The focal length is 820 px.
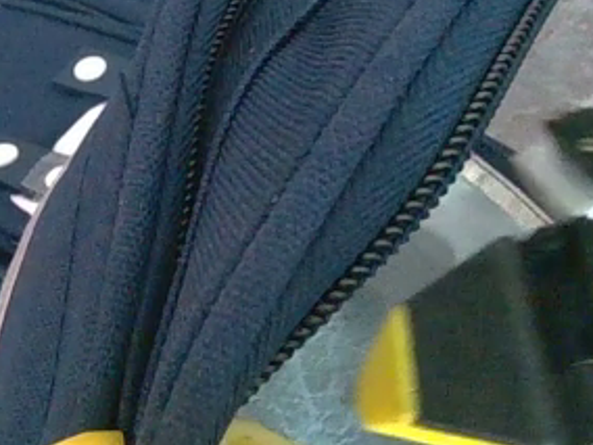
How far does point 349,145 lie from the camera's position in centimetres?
7.0

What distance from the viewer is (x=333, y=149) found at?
0.229 feet

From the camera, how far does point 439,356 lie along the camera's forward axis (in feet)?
0.789

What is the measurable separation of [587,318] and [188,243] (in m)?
0.171

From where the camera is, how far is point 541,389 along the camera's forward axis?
22.1 cm

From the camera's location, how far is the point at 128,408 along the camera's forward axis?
0.083m

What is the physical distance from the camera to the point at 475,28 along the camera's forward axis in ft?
0.242

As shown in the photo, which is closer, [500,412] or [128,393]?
[128,393]

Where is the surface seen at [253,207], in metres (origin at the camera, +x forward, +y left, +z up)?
(0.075, 0.004, 0.001)

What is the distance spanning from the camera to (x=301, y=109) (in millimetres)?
79

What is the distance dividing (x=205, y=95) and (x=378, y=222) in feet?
0.085

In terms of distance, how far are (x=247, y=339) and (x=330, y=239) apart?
0.011m

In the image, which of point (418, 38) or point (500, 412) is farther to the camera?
point (500, 412)

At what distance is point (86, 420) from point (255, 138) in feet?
0.111

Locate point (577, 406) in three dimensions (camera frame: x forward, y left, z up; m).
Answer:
(0.218, -0.067, -0.044)

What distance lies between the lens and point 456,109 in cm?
7.2
